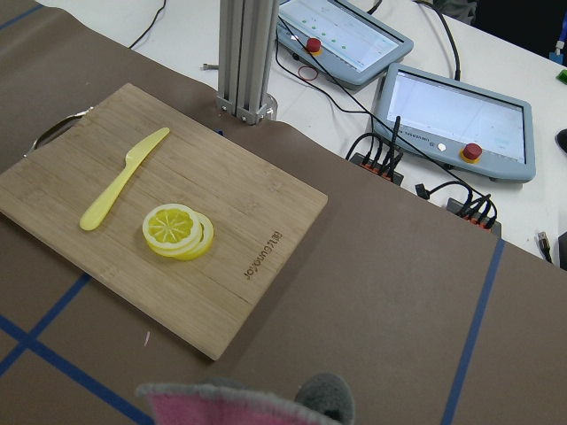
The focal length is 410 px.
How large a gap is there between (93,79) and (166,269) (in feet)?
1.103

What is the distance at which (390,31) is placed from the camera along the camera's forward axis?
35.16 inches

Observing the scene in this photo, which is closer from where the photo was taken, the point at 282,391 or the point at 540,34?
the point at 282,391

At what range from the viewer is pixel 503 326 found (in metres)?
0.471

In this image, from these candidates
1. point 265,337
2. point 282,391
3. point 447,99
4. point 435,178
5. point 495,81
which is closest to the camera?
point 282,391

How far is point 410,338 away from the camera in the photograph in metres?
0.447

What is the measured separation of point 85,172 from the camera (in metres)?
0.488

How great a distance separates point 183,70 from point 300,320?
56.2cm

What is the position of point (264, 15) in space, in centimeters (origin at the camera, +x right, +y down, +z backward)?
(-2.2, -21.4, -44.8)

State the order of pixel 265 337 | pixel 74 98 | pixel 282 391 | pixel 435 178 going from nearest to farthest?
1. pixel 282 391
2. pixel 265 337
3. pixel 74 98
4. pixel 435 178

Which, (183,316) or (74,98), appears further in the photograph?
(74,98)

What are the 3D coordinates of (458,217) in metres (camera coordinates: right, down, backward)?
(0.233, 0.008, -0.548)

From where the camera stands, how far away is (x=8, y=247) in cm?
44.2

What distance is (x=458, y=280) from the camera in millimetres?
496

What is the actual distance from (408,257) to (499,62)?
0.687m

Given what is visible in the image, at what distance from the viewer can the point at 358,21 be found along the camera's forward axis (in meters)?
0.901

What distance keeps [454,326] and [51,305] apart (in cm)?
43.1

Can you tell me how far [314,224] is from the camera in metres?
0.508

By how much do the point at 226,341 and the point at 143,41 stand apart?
66.6cm

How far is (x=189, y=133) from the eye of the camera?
0.544 meters

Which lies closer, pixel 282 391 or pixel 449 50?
pixel 282 391

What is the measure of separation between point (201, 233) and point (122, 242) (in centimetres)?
8.6

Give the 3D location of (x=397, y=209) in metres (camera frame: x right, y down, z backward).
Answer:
(0.149, -0.002, -0.541)
